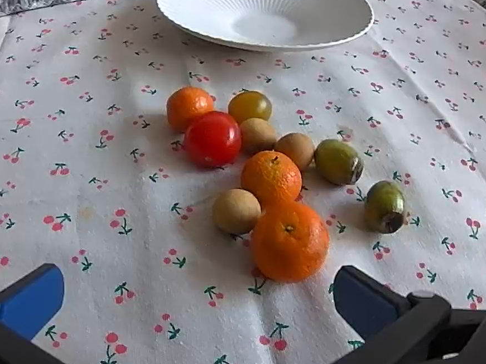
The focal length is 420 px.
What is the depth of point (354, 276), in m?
0.122
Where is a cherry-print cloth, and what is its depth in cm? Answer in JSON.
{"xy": [36, 142], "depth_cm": 30.5}
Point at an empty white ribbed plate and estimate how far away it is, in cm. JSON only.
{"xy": [264, 5], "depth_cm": 43.8}
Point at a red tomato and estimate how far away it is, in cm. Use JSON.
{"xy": [212, 139], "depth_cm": 26.7}
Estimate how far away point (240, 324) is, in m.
0.205
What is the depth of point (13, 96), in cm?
34.4
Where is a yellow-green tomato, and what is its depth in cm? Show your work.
Pixel: (250, 107)
Edges: (228, 109), (271, 103)
Apparent size = √((271 − 228)² + (109 − 103)²) = 43 px
Actual size ≈ 3.3 cm
Depth = focal length × actual size ÷ apparent size = 420 × 3.3 ÷ 43 = 32.2 cm
